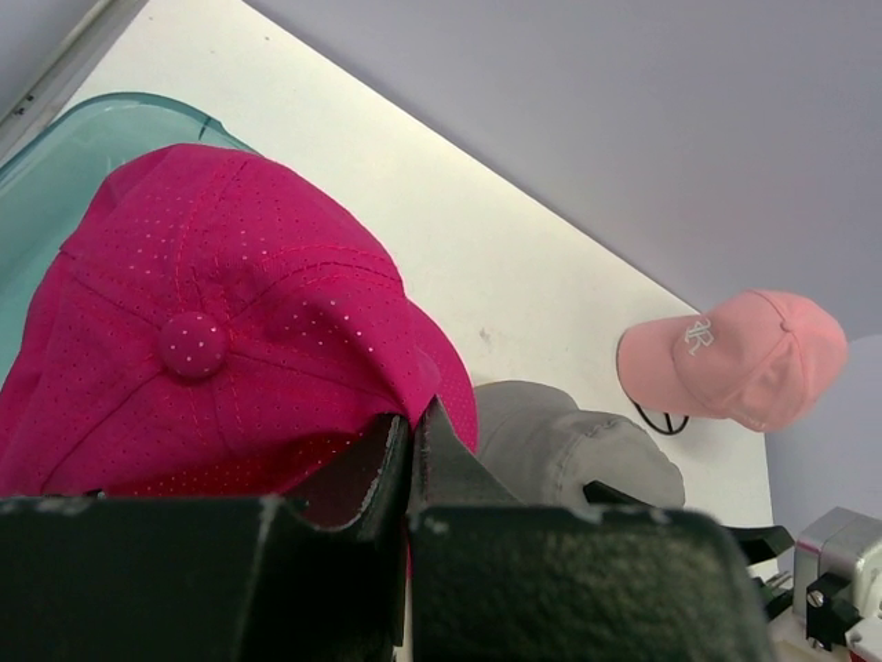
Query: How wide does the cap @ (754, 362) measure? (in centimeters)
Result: 16.7 cm.
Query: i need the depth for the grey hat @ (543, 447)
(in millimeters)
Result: 391 mm.
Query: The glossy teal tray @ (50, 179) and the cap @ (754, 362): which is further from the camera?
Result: The cap.
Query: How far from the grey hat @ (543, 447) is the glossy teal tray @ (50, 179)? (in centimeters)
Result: 43.7 cm.
